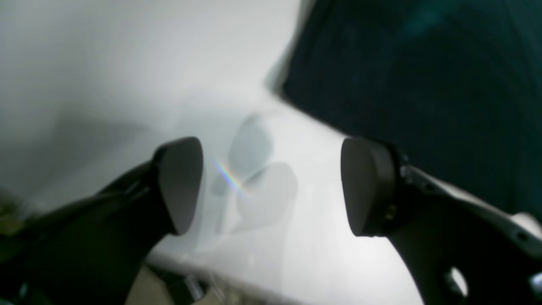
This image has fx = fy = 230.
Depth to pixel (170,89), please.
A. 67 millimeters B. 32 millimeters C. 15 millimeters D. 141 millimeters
D
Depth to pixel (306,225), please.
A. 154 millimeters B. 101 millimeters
A
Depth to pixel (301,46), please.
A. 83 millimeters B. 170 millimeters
B
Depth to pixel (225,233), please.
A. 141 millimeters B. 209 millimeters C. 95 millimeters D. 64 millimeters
A
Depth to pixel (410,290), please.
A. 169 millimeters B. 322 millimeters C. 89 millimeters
A
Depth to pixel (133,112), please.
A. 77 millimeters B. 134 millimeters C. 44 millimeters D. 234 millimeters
B
